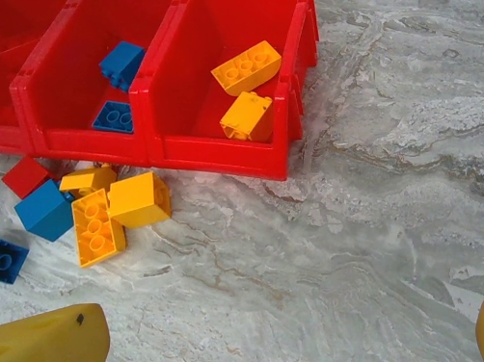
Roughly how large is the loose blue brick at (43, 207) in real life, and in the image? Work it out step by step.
Real size ≈ 4.4 cm
Endpoints: (31, 192), (64, 232)
Apparent size = √((64 − 31)² + (232 − 192)²) = 52 px
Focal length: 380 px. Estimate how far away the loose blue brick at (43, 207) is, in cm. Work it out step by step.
Distance from the camera = focal length × real size / apparent size = 380 × 4.4 / 52 = 32.2 cm
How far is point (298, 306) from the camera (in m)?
0.275
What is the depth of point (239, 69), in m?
0.363
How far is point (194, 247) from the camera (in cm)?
31.1
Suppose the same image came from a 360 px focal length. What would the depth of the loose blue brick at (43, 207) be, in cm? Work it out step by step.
Distance from the camera = focal length × real size / apparent size = 360 × 4.4 / 52 = 30.5 cm
